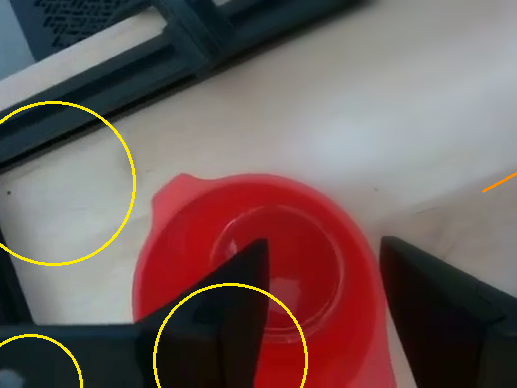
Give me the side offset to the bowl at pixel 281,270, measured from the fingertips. left by 0.6 inches
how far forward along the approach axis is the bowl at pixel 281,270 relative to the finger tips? 1.8 inches
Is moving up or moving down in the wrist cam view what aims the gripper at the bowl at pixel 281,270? down
